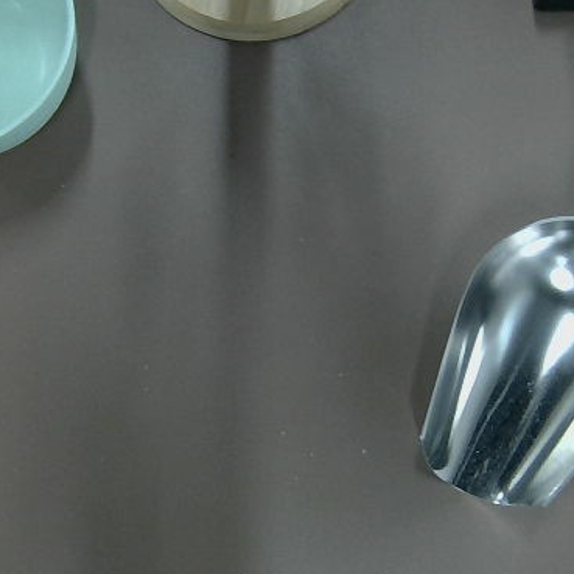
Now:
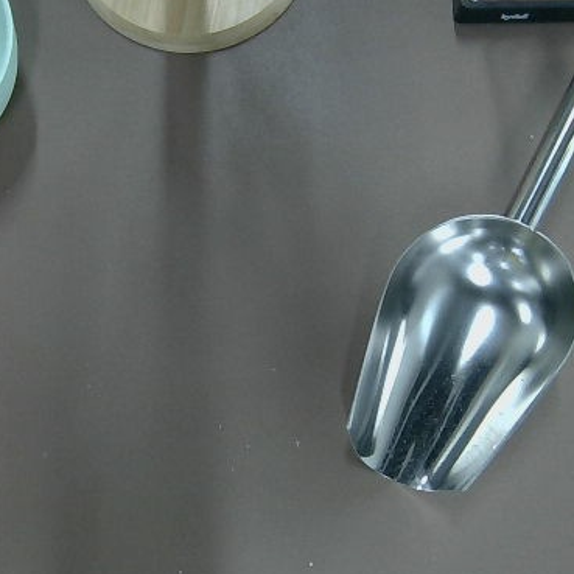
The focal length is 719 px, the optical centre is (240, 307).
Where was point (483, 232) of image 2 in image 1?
[567, 234]
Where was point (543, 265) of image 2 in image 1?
out of view
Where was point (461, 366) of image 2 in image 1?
[541, 375]
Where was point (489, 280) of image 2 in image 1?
[572, 285]
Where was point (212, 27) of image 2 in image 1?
[277, 14]
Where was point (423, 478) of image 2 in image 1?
[500, 493]
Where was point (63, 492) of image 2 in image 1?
[120, 498]
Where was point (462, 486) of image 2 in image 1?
[541, 501]
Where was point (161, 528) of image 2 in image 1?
[221, 537]
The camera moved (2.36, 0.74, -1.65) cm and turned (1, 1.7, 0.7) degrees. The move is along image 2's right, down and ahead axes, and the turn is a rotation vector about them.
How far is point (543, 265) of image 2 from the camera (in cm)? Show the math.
In image 1: out of view, so can't triangulate
Estimated depth ~ 36.0 cm
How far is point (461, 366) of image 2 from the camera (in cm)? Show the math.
In image 1: (541, 375)
Lens distortion: small
Corrected for the turn = (541, 375) rotated by (-1, -1.7, -0.7) degrees = (518, 383)
Shift in x = 518 - 461 = 57 px
Pixels from centre = 518 - 240 = 278 px
Depth = (focal length * move right - pixels from centre * move ahead) / shift = (719 * 2.36 - 278 * (-1.65)) / 57 = (1696.84 - (-458.7)) / 57 = 2155.54 / 57 = 37.8 cm
